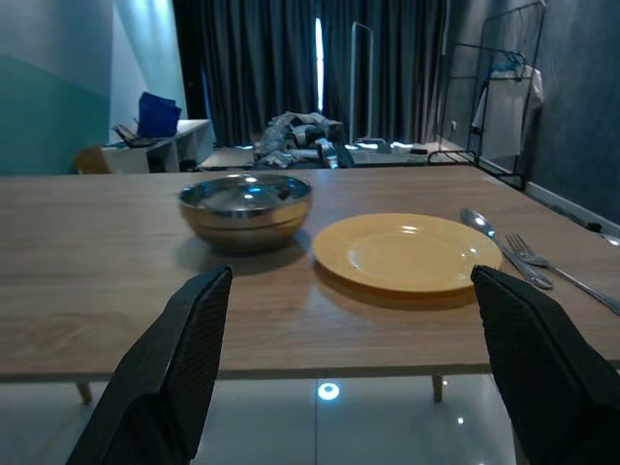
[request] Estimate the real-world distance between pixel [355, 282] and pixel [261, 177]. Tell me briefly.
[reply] 20.3 cm or so.
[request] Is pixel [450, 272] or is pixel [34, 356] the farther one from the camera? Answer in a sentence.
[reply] Pixel [450, 272] lies farther out.
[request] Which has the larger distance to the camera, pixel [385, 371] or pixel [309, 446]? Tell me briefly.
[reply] Pixel [309, 446], I'd say.
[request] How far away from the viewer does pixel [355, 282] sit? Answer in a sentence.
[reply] It's roughly 35.3 cm from the lens.
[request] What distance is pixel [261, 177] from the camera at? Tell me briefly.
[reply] 49.0 cm from the camera.
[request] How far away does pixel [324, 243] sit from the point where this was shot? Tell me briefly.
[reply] Roughly 43.0 cm from the viewpoint.
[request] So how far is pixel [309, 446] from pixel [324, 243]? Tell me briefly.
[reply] Around 89.0 cm.
